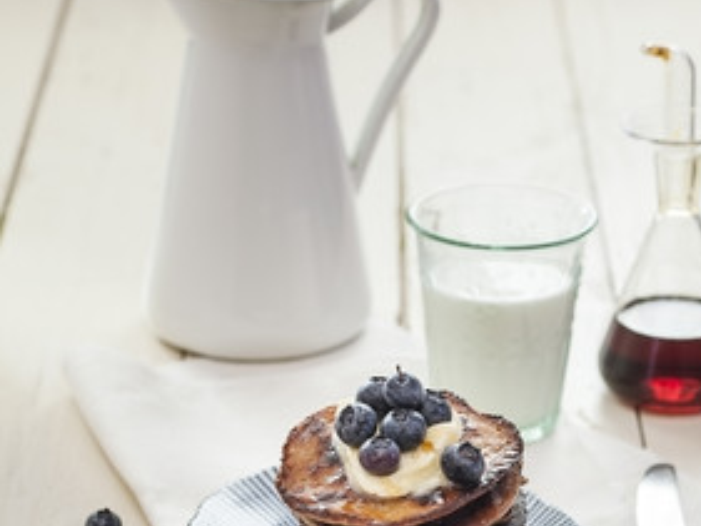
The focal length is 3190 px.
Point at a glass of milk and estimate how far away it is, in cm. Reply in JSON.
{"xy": [502, 295], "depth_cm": 150.5}
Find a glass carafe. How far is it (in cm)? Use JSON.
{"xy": [677, 270], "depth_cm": 156.0}
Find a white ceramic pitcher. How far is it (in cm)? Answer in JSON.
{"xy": [263, 150], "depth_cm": 157.5}
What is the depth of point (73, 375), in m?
1.556
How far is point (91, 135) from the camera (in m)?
1.946
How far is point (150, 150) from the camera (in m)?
1.919
